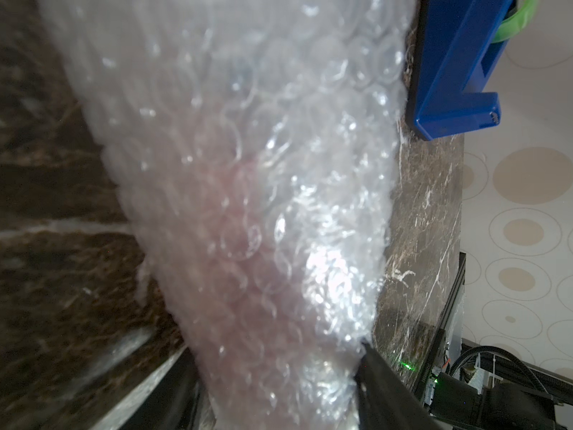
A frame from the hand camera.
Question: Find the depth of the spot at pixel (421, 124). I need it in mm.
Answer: 228 mm.

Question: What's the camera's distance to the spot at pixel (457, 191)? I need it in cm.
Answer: 45.4 cm.

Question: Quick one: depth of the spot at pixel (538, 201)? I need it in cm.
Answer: 47.1 cm.

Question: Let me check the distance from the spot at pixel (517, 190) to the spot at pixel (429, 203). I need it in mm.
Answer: 297 mm.

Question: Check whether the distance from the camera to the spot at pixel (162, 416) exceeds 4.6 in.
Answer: Nope.

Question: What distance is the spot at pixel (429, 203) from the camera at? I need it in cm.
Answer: 33.3 cm.

